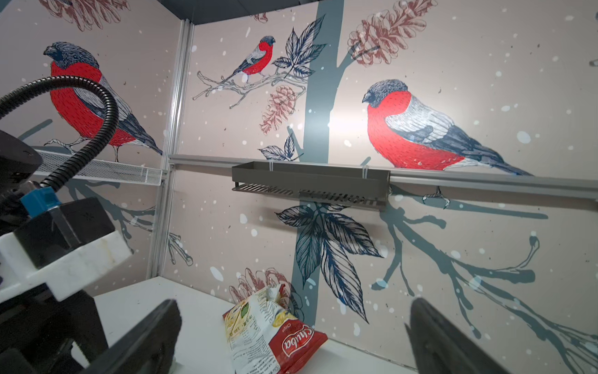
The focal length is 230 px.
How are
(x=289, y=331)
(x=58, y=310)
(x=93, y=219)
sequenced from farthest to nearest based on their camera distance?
(x=289, y=331), (x=58, y=310), (x=93, y=219)

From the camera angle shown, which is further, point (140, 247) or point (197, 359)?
point (140, 247)

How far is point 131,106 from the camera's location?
774 millimetres

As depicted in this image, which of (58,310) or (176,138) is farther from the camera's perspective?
(176,138)

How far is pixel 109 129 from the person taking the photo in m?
0.184

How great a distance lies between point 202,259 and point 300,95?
0.641m

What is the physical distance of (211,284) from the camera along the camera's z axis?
2.683 feet

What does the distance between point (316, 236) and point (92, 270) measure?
23.64 inches

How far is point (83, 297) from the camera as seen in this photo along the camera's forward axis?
0.592ft

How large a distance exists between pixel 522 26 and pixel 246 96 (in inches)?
30.11

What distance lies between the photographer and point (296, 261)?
716 mm

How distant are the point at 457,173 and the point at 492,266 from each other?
208 mm

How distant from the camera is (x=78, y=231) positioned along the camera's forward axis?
0.428ft

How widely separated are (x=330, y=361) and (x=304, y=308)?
6.80 inches

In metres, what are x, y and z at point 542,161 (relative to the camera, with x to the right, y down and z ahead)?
(0.523, -0.052, 0.508)

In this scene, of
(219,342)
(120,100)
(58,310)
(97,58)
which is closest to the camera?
(58,310)

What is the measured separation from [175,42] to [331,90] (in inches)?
26.42

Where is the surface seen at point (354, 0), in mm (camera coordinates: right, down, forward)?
(173, -544, 703)

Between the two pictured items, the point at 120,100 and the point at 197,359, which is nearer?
the point at 197,359

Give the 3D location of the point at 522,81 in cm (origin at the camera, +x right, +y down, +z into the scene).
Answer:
(50.7, -22.5, 52.8)

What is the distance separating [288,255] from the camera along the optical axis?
2.386 feet

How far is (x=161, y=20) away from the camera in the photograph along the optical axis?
2.727 feet

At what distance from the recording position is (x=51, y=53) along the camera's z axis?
0.579m
